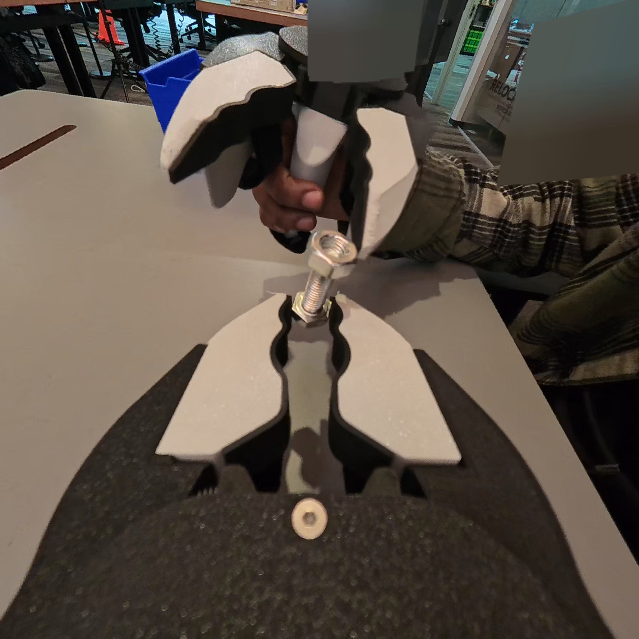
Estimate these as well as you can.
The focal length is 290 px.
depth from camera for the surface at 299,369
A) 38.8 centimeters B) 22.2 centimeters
B

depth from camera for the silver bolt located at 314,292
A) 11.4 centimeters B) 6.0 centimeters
A

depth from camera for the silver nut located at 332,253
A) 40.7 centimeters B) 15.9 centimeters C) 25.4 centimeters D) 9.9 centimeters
D

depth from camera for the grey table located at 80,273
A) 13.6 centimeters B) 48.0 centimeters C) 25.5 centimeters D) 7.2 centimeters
C

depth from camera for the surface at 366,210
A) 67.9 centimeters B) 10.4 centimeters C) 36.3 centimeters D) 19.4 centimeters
B

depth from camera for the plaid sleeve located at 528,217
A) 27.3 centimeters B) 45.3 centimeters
A

